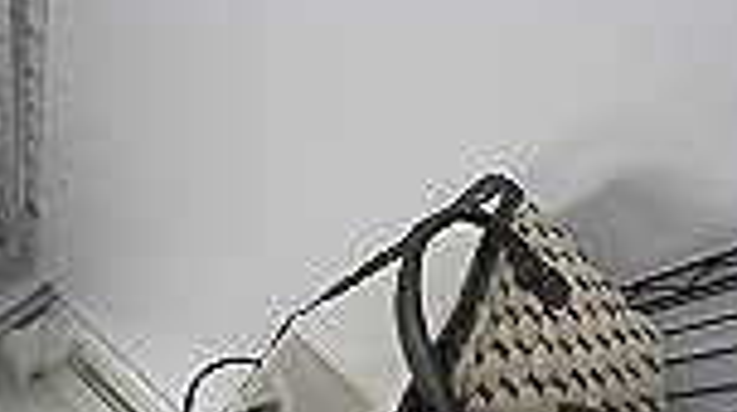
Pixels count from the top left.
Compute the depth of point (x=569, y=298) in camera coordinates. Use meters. Point (x=569, y=298) sits about 0.265m away.
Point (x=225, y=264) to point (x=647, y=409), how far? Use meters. It's about 0.663m.
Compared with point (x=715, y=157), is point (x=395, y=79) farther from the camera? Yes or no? yes
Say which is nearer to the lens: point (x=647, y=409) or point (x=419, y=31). I'd say point (x=647, y=409).
